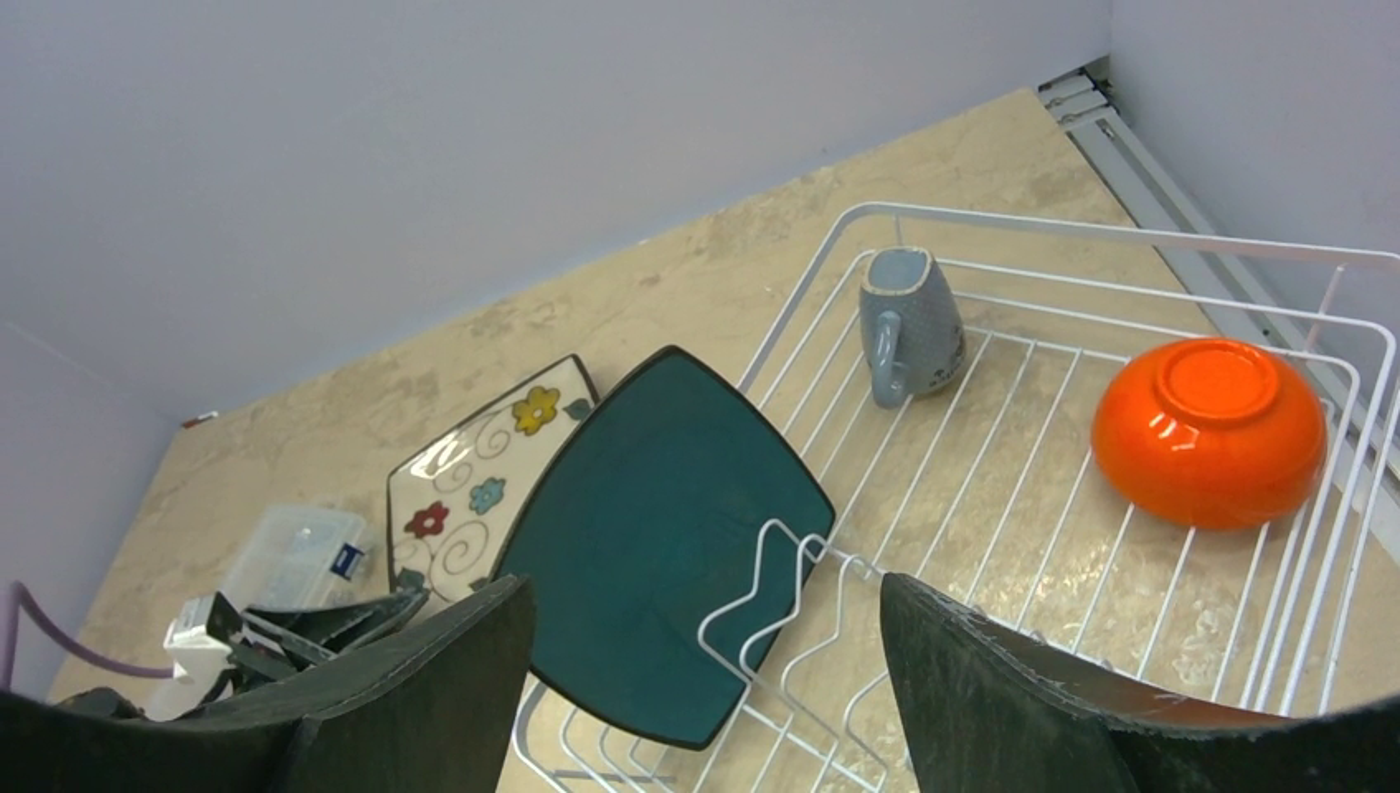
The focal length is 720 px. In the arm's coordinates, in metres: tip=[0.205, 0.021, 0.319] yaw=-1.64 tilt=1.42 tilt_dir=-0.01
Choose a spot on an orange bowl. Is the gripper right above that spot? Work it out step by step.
Orange bowl: at (1209, 427)
Going straight down, the gripper lands: below the picture
Offset right in the picture ≈ 0.174 m
Offset up in the picture ≈ 0.143 m
Picture right, in the arm's axes = (cos(yaw), sin(yaw)) = (cos(-1.64), sin(-1.64)) = (-0.069, -0.998)
Picture up, in the arm's axes = (-sin(yaw), cos(yaw)) = (0.998, -0.069)
Move = offset right × picture right + offset up × picture up = 0.174 × (-0.069, -0.998) + 0.143 × (0.998, -0.069) = (0.131, -0.184) m
New position = tip + move = (0.205, 0.021) + (0.131, -0.184) = (0.336, -0.163) m
Length of the move = √(0.131² + (-0.184)²) = 0.226 m
Lined up (within 0.02 m)? 0.226 ≥ 0.02, so no
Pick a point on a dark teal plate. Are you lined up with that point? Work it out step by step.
Dark teal plate: at (661, 531)
Going straight down, the gripper lands: below the picture
Offset right in the picture ≈ -0.102 m
Offset up in the picture ≈ 0.123 m
Picture right, in the arm's axes = (cos(yaw), sin(yaw)) = (cos(-1.64), sin(-1.64)) = (-0.069, -0.998)
Picture up, in the arm's axes = (-sin(yaw), cos(yaw)) = (0.998, -0.069)
Move = offset right × picture right + offset up × picture up = -0.102 × (-0.069, -0.998) + 0.123 × (0.998, -0.069) = (0.130, 0.093) m
New position = tip + move = (0.205, 0.021) + (0.130, 0.093) = (0.335, 0.114) m
Length of the move = √(0.130² + 0.093²) = 0.160 m
Lined up (within 0.02 m)? 0.160 ≥ 0.02, so no
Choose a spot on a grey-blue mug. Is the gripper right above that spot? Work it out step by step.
Grey-blue mug: at (907, 322)
Going straight down, the gripper lands: below the picture
Offset right in the picture ≈ 0.047 m
Offset up in the picture ≈ 0.252 m
Picture right, in the arm's axes = (cos(yaw), sin(yaw)) = (cos(-1.64), sin(-1.64)) = (-0.069, -0.998)
Picture up, in the arm's axes = (-sin(yaw), cos(yaw)) = (0.998, -0.069)
Move = offset right × picture right + offset up × picture up = 0.047 × (-0.069, -0.998) + 0.252 × (0.998, -0.069) = (0.248, -0.064) m
New position = tip + move = (0.205, 0.021) + (0.248, -0.064) = (0.453, -0.043) m
Length of the move = √(0.248² + (-0.064)²) = 0.256 m
Lined up (within 0.02 m)? 0.256 ≥ 0.02, so no
